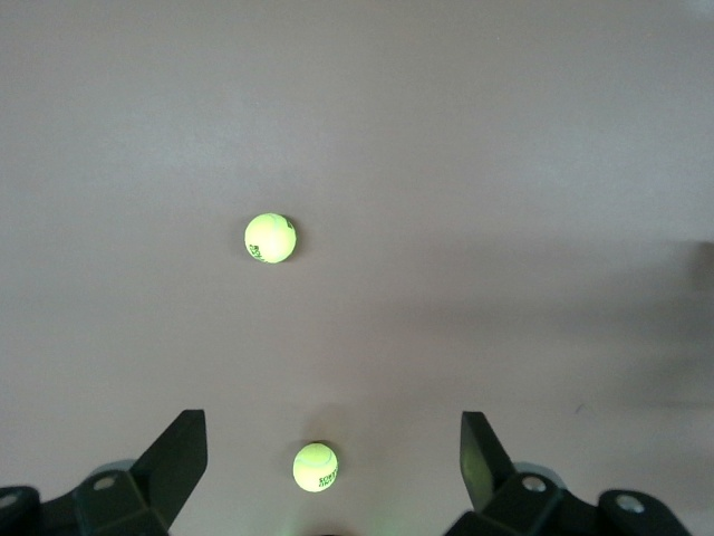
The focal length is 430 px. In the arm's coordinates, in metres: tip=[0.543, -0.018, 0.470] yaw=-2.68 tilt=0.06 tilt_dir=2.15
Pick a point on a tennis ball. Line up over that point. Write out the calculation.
Tennis ball: at (271, 237)
Spot straight below the gripper: (351, 268)
Error right in the image ~ -0.103 m
Error up in the image ~ 0.051 m
Image right, in the arm's axes = (cos(yaw), sin(yaw)) = (cos(-2.68), sin(-2.68)) = (-0.895, -0.445)
Image up, in the arm's axes = (-sin(yaw), cos(yaw)) = (0.445, -0.895)
Move = error right * image right + error up * image up = -0.103 * (-0.895, -0.445) + 0.051 * (0.445, -0.895) = (0.115, 0.000) m
Target = tip + move = (0.543, -0.018) + (0.115, 0.000) = (0.658, -0.018) m
Length of the move = sqrt(0.115**2 + 0.000**2) = 0.115 m
Lined up before moving (within 0.02 m)? 0.115 >= 0.02, so no
